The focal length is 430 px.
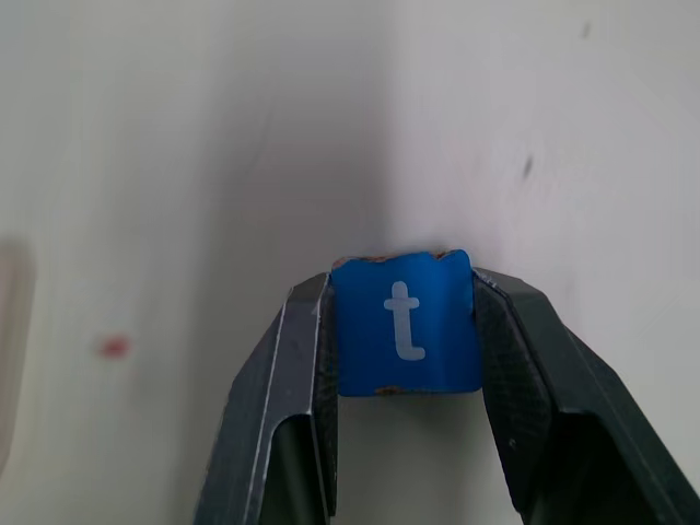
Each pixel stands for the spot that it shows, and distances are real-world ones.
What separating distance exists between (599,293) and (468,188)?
4.0cm

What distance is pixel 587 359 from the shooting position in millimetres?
65

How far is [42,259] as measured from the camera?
0.367ft

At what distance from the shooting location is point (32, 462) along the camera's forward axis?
10.0 centimetres

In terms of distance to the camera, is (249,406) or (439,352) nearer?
(249,406)

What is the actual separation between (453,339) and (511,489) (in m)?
0.031

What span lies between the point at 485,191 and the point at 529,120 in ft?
0.079

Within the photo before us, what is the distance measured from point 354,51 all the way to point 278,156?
0.038 metres

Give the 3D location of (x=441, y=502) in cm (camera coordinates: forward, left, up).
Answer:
(8.3, -1.8, -4.7)

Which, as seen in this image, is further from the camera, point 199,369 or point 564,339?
point 199,369

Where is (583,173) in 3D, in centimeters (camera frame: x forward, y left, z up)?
(10.9, -6.1, 2.3)

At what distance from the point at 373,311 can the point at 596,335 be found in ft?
0.167

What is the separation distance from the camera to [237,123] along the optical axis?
0.389ft

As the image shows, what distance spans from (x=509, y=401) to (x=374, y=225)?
0.052m

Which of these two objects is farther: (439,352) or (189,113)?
(189,113)

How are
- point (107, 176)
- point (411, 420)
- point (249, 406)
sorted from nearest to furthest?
1. point (249, 406)
2. point (411, 420)
3. point (107, 176)

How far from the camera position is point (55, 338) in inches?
4.21

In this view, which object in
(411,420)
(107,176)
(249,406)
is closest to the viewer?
(249,406)

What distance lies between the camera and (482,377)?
3.53 inches

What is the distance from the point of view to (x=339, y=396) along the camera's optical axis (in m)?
0.094

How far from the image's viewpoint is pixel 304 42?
0.401 feet

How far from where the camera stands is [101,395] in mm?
103

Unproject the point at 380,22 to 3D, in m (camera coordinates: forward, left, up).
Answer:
(0.122, -0.010, 0.068)
